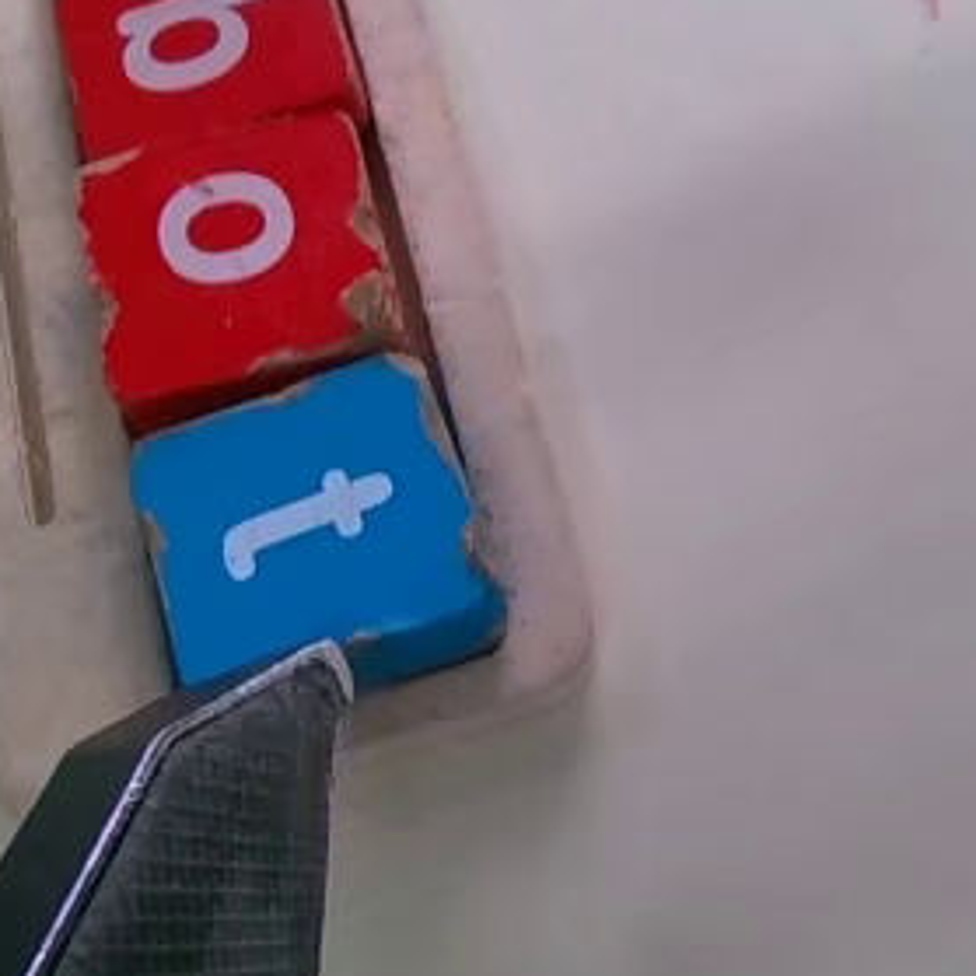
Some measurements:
how wide is the blue block @ (306, 508), more than 1 centimeter? Answer yes or no.
Answer:
yes
Looking at this photo, what's the depth of the red block @ (204, 26)? I need it in centimetres.
Answer:
Somewhere near 15.3 centimeters.
Give me the depth of the blue block @ (306, 508). I need it in centimetres.
Answer:
It's roughly 13.4 centimeters from the lens.
